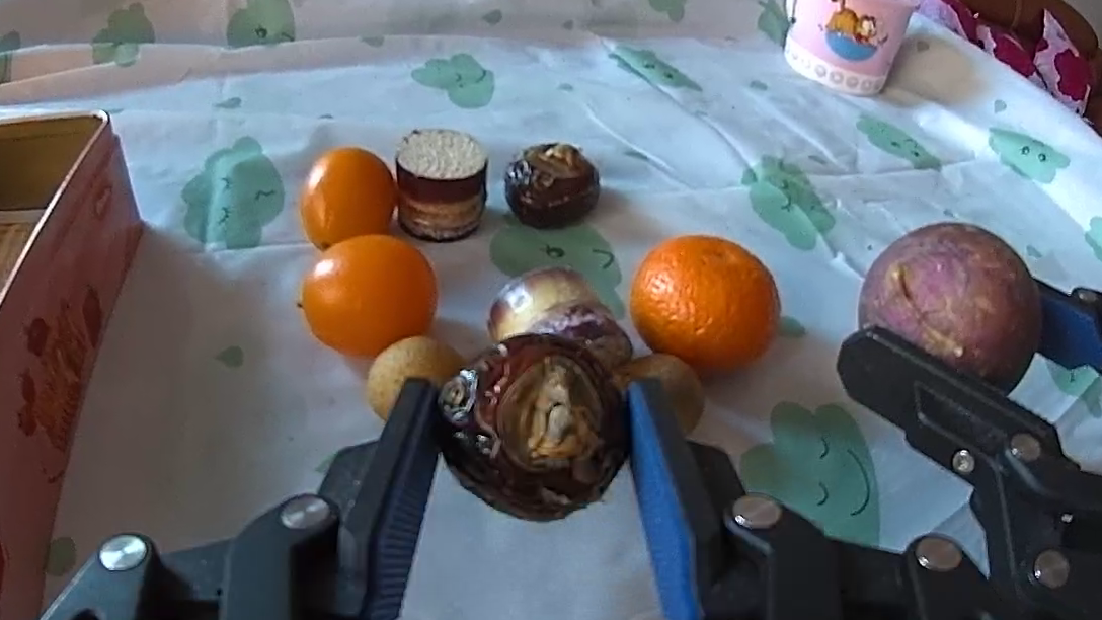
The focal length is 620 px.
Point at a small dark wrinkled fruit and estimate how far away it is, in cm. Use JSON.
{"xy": [535, 416], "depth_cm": 10.4}
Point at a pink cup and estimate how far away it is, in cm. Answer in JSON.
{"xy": [850, 14], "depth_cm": 37.3}
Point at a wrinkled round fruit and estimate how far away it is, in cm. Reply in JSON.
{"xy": [951, 289], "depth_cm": 10.7}
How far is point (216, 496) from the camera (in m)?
0.13
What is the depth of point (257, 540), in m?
0.07
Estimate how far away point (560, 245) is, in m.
0.23
